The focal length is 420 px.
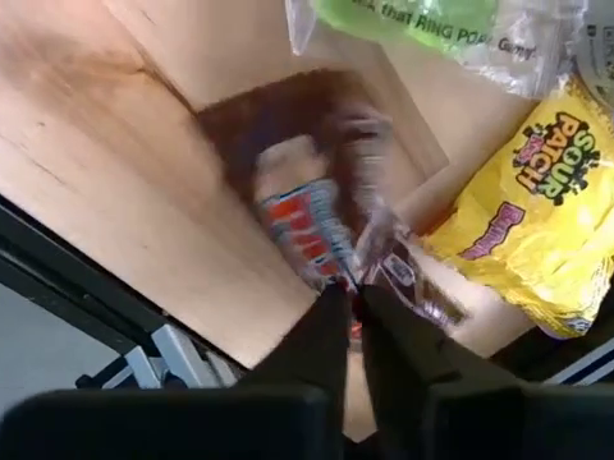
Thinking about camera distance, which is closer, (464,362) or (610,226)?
(464,362)

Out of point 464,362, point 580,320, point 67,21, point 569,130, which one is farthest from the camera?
point 580,320

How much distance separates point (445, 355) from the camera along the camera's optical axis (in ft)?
0.217

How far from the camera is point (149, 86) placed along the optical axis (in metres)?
0.097

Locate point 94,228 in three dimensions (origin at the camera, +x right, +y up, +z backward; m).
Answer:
(-0.057, 0.001, -0.112)

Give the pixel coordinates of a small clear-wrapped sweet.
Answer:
(310,230)

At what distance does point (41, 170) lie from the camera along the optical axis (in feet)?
0.334

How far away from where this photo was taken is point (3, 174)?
101mm

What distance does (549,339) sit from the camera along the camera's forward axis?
16.8cm

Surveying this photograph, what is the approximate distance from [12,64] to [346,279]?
9.2cm

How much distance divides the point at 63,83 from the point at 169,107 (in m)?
0.023

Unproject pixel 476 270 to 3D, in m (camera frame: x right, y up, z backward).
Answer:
(0.056, -0.013, -0.135)

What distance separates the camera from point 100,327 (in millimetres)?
128

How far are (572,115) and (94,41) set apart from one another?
12.0cm

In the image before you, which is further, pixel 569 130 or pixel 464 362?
pixel 569 130

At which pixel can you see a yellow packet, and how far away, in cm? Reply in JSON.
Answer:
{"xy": [543, 224], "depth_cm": 12.0}

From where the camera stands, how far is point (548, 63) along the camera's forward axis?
0.332 feet

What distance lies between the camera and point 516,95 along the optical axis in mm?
111

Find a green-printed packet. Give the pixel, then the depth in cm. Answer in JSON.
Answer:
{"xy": [439, 23], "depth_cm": 9.1}
